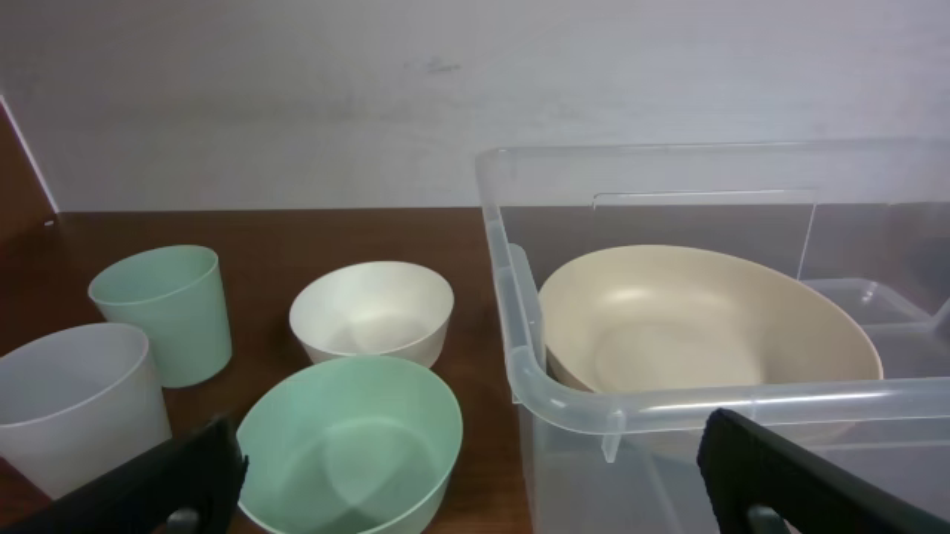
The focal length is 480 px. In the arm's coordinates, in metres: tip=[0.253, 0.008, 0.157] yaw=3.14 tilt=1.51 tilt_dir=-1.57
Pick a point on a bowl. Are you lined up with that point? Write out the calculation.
Bowl: pixel (374, 309)
Spot straight below the gripper: below the picture
Gap right in the picture ≈ -0.087 m
Gap up in the picture ≈ 0.267 m
Picture right, in the arm's axes = (cos(yaw), sin(yaw)) = (cos(3.14), sin(3.14)) = (-1.000, 0.002)
Picture up, in the arm's axes = (-sin(yaw), cos(yaw)) = (-0.002, -1.000)
Move = gap right × picture right + gap up × picture up = -0.087 × (-1.000, 0.002) + 0.267 × (-0.002, -1.000) = (0.086, -0.267) m
Goal = tip + move = (0.253, 0.008) + (0.086, -0.267) = (0.339, -0.259) m
Length of the move = √(0.086² + (-0.267)²) = 0.281 m
Lined up (within 0.02 m)? 0.281 ≥ 0.02, so no
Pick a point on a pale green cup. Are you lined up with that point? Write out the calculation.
Pale green cup: pixel (175, 309)
Spot straight below the gripper: below the picture
Gap right in the picture ≈ -0.195 m
Gap up in the picture ≈ 0.189 m
Picture right, in the arm's axes = (cos(yaw), sin(yaw)) = (cos(3.14), sin(3.14)) = (-1.000, 0.002)
Picture up, in the arm's axes = (-sin(yaw), cos(yaw)) = (-0.002, -1.000)
Move = gap right × picture right + gap up × picture up = -0.195 × (-1.000, 0.002) + 0.189 × (-0.002, -1.000) = (0.195, -0.189) m
Goal = tip + move = (0.253, 0.008) + (0.195, -0.189) = (0.448, -0.181) m
Length of the move = √(0.195² + (-0.189)²) = 0.272 m
Lined up (within 0.02 m)? 0.272 ≥ 0.02, so no
